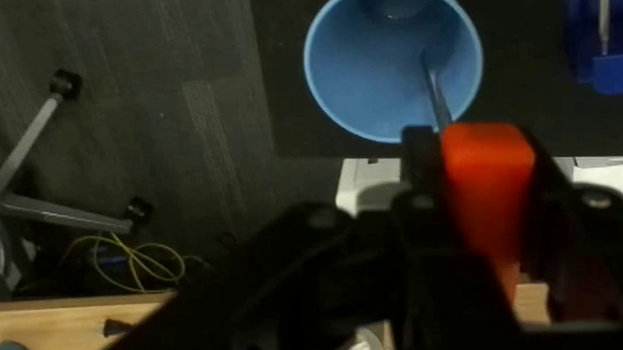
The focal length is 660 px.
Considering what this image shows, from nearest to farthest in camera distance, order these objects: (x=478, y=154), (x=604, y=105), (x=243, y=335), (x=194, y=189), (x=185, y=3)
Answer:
(x=243, y=335) < (x=478, y=154) < (x=604, y=105) < (x=185, y=3) < (x=194, y=189)

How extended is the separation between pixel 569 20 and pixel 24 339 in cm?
118.5

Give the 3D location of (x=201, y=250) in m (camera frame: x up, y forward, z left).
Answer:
(-0.217, 1.949, 0.315)

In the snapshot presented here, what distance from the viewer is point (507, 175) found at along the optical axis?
5.54 inches

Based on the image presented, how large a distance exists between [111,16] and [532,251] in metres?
1.609

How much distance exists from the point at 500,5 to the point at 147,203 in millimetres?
1580

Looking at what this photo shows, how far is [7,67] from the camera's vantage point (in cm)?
175.2

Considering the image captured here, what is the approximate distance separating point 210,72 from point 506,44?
1.256 meters

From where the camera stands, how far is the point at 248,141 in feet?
5.653

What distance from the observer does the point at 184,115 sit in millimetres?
1716

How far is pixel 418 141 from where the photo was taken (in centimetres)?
15.9

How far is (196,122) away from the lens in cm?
172.1

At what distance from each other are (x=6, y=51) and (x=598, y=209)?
6.028ft

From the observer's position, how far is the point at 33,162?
1.907 m

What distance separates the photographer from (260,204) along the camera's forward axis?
71.66 inches

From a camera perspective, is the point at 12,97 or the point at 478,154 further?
the point at 12,97

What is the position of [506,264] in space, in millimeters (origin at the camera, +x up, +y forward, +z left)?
(-21, 150, -45)

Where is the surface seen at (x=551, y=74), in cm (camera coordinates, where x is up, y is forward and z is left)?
(7.2, 45.8, -17.3)

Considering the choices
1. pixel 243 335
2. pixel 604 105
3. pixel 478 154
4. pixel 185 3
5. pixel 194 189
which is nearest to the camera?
pixel 243 335

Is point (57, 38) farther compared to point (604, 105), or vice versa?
point (57, 38)

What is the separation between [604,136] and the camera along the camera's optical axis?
478mm

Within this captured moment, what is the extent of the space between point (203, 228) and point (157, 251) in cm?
17.4
